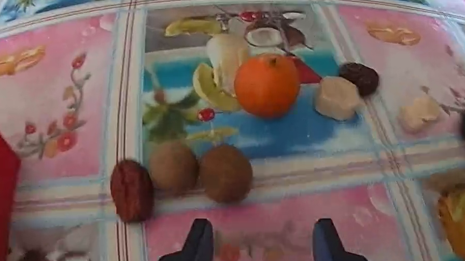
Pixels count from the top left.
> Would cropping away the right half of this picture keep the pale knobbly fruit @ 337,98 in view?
No
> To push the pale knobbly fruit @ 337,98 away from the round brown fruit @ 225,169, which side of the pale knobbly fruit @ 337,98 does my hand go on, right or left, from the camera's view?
Left
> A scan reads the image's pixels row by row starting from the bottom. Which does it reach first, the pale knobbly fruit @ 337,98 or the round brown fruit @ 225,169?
The round brown fruit
